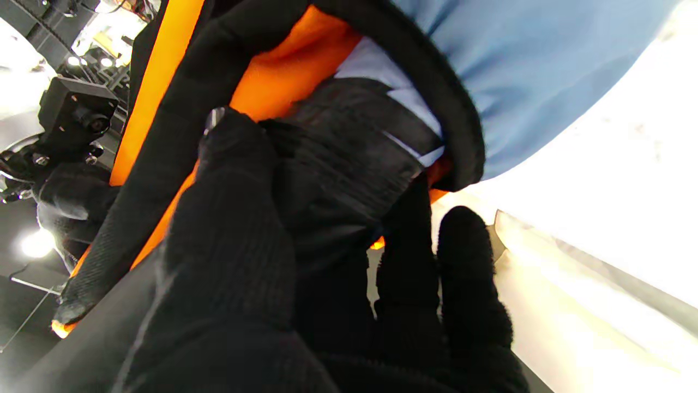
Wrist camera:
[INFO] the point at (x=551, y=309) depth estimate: 52 centimeters
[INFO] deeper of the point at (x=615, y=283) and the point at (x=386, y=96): The point at (x=615, y=283)
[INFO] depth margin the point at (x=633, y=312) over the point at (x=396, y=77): 36 centimeters
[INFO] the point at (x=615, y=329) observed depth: 46 centimeters
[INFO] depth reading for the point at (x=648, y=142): 17 centimeters
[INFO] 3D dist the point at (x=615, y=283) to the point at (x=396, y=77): 59 centimeters
